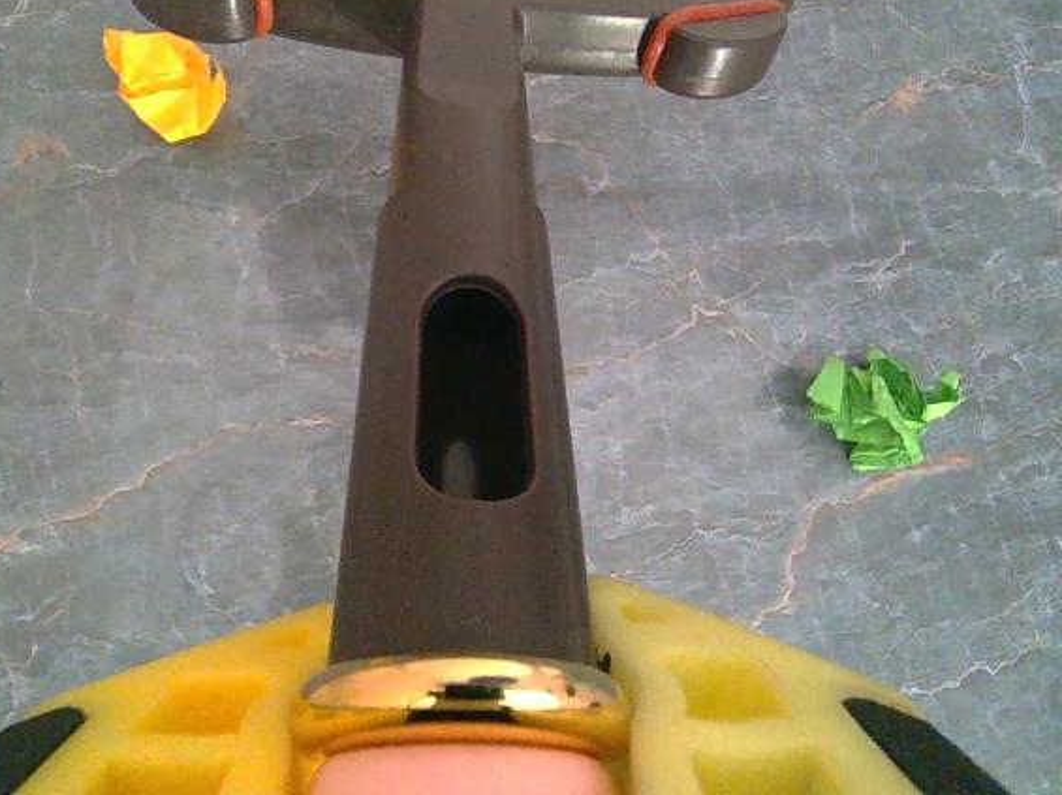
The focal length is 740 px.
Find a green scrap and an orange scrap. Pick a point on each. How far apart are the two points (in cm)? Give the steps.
Green scrap: pixel (884, 410), depth ≈ 28.4 cm
Orange scrap: pixel (170, 81), depth ≈ 27.8 cm
Offset in the image plane ≈ 30.1 cm
Depth offset = 28.4 - 27.8 = 0.6 cm
Straight-line distance = sqrt(offset in the image plane^2 + depth offset^2) = sqrt(30.1^2 + 0.6^2) = 30.1 cm
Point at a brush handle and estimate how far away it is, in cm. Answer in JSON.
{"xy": [461, 363], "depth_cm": 8.1}
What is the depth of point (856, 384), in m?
0.293
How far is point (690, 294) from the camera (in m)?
0.311
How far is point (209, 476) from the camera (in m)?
0.275
